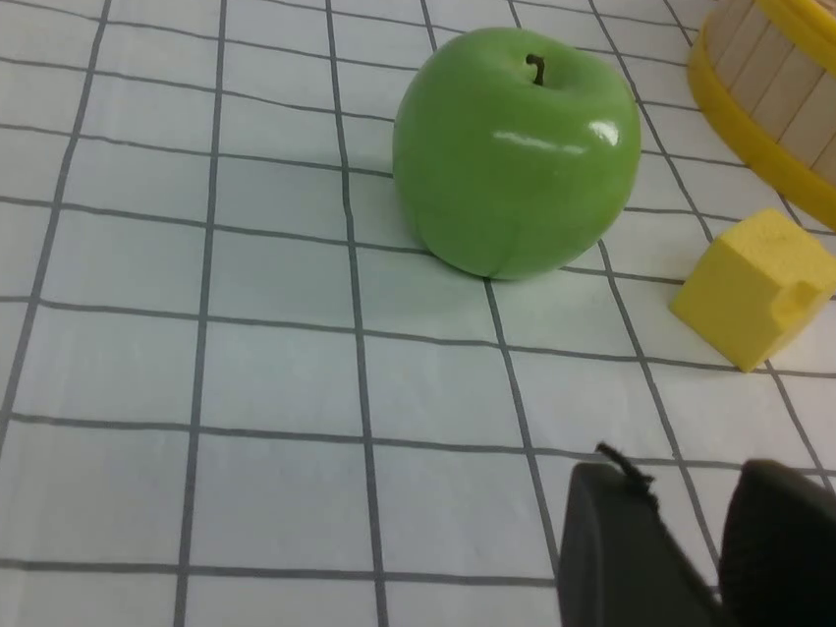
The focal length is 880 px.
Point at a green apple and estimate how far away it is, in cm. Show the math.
Location: (514, 147)
Edge pixels: (468, 272), (556, 40)
Span in pixels = sqrt((556 - 468)^2 + (272 - 40)^2) = 248 px
Real span ≈ 7.8 cm
Distance = focal length * real span / span in pixels = 880 * 7.8 / 248 = 27.7 cm
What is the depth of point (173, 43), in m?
0.353
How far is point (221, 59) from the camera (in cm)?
35.3
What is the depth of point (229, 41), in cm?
36.3
